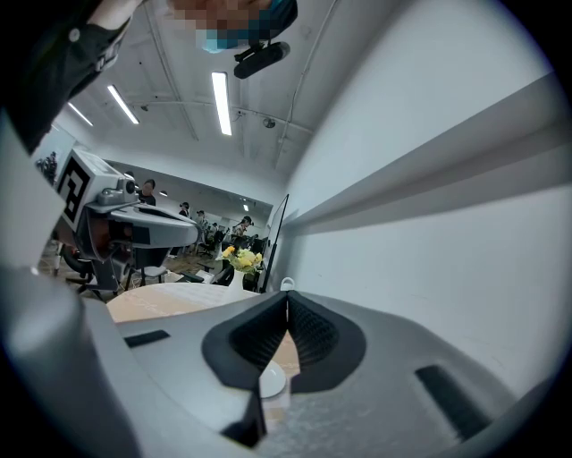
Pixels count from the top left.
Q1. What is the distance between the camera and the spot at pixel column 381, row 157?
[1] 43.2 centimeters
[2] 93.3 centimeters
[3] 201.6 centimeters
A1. 1

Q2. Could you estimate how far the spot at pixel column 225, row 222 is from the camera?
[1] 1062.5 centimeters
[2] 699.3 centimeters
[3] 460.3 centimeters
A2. 3

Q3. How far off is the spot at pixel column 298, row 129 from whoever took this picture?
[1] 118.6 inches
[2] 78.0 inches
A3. 2

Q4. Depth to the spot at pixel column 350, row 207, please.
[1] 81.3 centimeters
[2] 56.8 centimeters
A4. 1

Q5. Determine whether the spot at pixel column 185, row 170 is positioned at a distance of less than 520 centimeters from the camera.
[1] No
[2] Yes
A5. 2

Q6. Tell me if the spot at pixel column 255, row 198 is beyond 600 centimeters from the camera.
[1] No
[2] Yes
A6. 1

